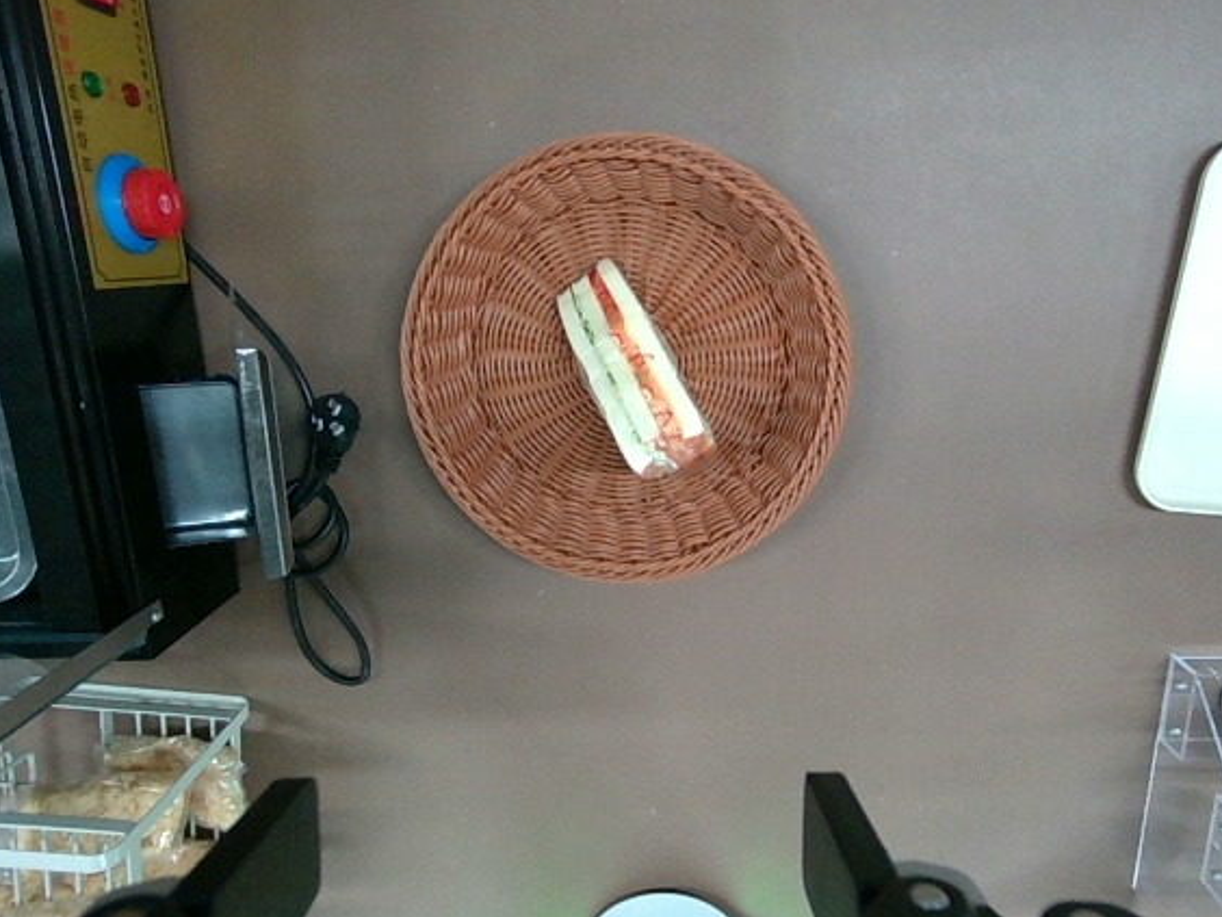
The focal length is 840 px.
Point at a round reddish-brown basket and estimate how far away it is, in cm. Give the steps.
Location: (716, 254)
Opposite edges: (401, 357), (848, 357)
Apparent size = 848 - 401 = 447 px
Physical size ≈ 28.8 cm
Distance from the camera = focal length * physical size / apparent size = 840 * 28.8 / 447 = 54.1 cm
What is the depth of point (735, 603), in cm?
64.3
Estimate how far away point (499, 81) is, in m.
0.552
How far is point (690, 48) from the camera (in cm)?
54.8
